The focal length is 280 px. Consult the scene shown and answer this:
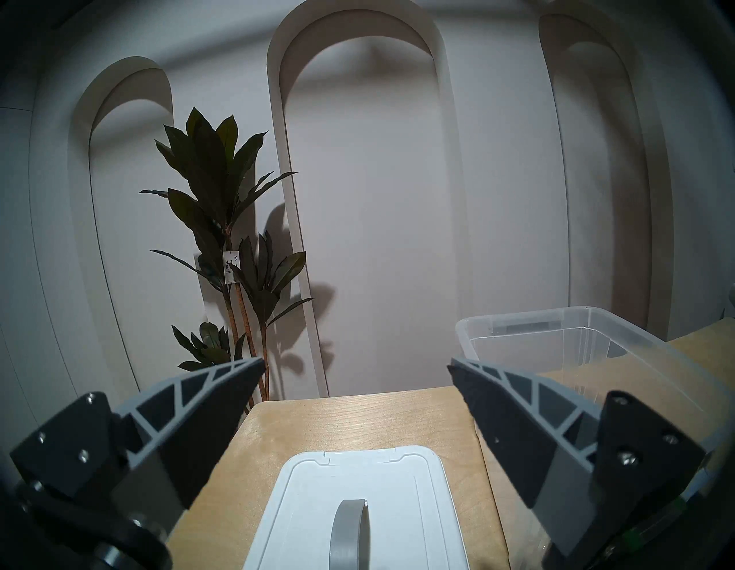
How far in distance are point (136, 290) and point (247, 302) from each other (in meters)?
0.925

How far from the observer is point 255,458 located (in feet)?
1.267

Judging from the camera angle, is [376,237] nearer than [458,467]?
No

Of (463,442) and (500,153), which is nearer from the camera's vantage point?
(463,442)

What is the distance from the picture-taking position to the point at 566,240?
48.68 inches

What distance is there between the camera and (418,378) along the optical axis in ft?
5.218

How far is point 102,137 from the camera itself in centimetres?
134.9

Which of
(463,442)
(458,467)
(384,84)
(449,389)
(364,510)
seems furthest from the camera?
(384,84)

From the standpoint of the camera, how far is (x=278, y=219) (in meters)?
1.244

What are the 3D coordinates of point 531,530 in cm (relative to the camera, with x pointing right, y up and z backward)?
(15.9, -23.3, -20.8)

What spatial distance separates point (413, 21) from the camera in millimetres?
1171

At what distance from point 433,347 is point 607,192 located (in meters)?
1.350

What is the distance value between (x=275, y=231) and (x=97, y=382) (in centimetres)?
158.4

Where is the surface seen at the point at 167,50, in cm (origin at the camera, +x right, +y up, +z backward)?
(-98.1, 116.5, -108.8)

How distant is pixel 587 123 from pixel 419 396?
179.6 cm

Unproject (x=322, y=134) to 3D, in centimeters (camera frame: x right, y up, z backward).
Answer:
(-20.4, 75.1, -135.8)

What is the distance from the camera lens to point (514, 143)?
116.6cm

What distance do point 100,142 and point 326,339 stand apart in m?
1.844

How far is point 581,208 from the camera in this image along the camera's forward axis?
1.398 metres

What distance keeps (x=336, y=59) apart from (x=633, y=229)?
1948mm

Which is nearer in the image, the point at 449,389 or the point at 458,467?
the point at 458,467

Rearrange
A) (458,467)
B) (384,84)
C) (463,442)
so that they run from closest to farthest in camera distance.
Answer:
(458,467), (463,442), (384,84)

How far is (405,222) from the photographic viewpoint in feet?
4.684
